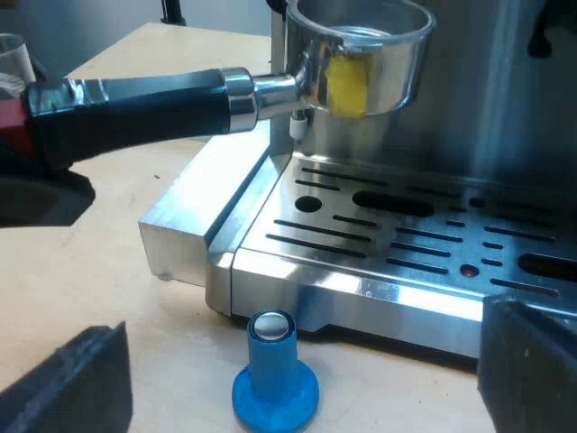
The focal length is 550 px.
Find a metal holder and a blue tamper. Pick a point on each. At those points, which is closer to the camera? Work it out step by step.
Metal holder: pixel (361, 53), depth ≈ 20.5 cm
Blue tamper: pixel (273, 374), depth ≈ 29.1 cm
Depths: 20.5 < 29.1
Closer: metal holder
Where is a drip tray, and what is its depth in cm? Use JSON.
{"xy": [379, 234], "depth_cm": 35.5}
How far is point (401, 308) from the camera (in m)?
0.32
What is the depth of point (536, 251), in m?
0.34
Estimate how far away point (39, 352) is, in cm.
36.1
